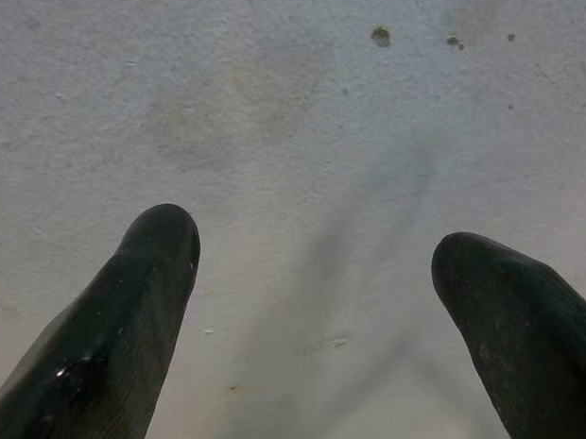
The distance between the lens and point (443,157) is 19.3 cm.
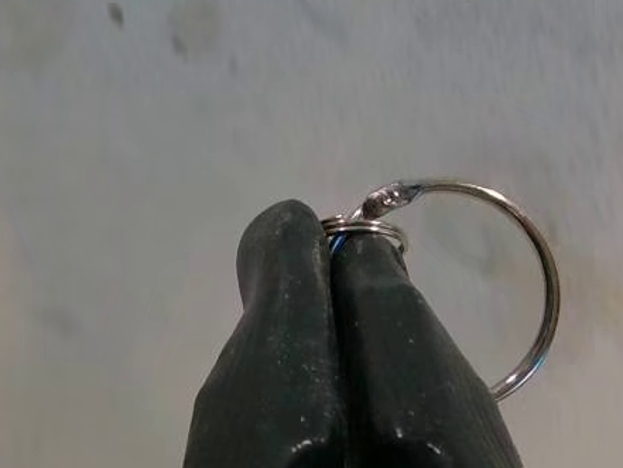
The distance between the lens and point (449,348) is 6.7 cm.
